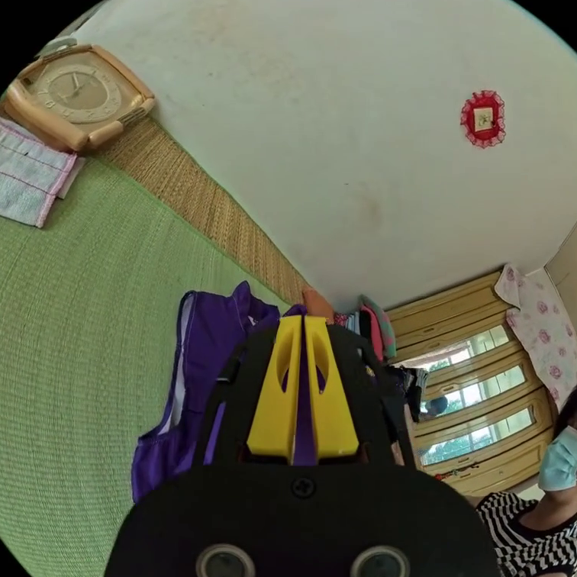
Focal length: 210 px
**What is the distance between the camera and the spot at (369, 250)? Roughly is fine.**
99 centimetres

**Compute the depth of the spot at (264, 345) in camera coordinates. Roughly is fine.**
10 centimetres

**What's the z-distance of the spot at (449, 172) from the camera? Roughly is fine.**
62 centimetres

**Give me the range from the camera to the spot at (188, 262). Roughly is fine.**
41 centimetres

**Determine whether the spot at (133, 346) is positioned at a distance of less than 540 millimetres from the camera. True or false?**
true

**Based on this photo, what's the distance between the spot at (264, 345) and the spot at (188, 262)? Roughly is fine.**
38 centimetres

